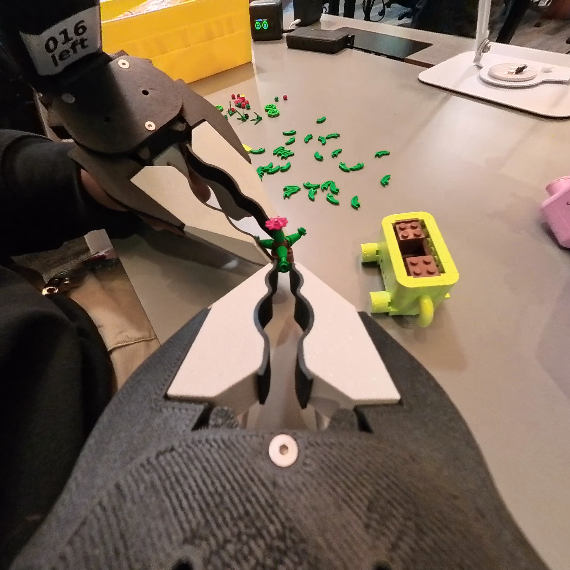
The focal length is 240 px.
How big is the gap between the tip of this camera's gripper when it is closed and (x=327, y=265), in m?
0.07

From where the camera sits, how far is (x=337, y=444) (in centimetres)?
5.1

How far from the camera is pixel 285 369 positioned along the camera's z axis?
0.17 metres

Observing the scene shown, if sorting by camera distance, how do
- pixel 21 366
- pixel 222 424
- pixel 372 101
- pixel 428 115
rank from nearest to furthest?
1. pixel 222 424
2. pixel 21 366
3. pixel 428 115
4. pixel 372 101

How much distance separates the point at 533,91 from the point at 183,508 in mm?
571

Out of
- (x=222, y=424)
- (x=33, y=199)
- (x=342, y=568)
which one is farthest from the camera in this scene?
(x=33, y=199)

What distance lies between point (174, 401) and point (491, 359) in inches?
7.59

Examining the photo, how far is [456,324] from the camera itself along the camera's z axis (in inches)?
6.84

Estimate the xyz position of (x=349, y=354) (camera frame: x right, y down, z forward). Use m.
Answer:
(0.020, 0.022, 0.076)

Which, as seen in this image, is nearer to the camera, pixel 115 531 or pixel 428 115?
pixel 115 531

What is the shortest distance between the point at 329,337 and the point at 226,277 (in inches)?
5.91

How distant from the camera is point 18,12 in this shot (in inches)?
3.78

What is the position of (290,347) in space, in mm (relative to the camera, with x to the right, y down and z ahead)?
(4, 46, 175)

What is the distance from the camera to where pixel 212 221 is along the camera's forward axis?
0.15 metres

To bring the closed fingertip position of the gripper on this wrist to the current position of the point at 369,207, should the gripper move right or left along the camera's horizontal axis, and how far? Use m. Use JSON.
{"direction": "right", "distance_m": 0.088}

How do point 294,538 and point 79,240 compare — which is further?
point 79,240

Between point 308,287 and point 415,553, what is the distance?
82mm

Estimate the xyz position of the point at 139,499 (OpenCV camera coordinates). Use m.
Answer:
(-0.026, 0.039, 0.043)

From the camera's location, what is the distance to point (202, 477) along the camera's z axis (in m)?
0.05

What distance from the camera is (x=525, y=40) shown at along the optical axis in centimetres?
218.8

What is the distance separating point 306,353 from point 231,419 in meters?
0.03

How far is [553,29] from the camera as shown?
2272 millimetres

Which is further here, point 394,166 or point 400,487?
point 394,166

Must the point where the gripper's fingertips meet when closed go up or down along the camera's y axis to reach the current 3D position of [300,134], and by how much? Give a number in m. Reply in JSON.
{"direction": "up", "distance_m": 0.199}

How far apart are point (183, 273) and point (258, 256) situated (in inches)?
3.70

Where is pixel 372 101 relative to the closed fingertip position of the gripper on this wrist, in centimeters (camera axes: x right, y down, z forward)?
(13.7, -27.4, 22.2)

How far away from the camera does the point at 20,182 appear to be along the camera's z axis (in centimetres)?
20.5
